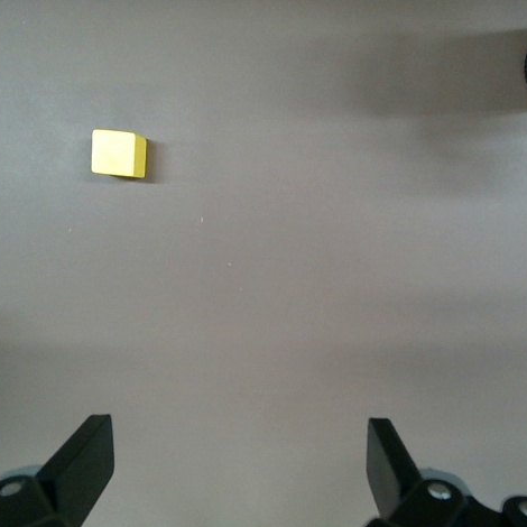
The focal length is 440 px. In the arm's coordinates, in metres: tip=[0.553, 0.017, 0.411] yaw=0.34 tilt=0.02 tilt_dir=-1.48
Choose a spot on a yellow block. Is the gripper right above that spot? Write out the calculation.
Yellow block: at (117, 150)
Going straight down, the gripper lands at: (263, 273)
Offset right in the picture ≈ -0.164 m
Offset up in the picture ≈ 0.154 m
Picture right, in the arm's axes = (cos(yaw), sin(yaw)) = (cos(0.34), sin(0.34)) = (0.943, 0.333)
Picture up, in the arm's axes = (-sin(yaw), cos(yaw)) = (-0.333, 0.943)
Move = offset right × picture right + offset up × picture up = -0.164 × (0.943, 0.333) + 0.154 × (-0.333, 0.943) = (-0.206, 0.091) m
Target = tip + move = (0.553, 0.017) + (-0.206, 0.091) = (0.347, 0.108) m
Distance to move = √((-0.206)² + 0.091²) = 0.225 m
Lined up (within 0.02 m)? 0.225 ≥ 0.02, so no
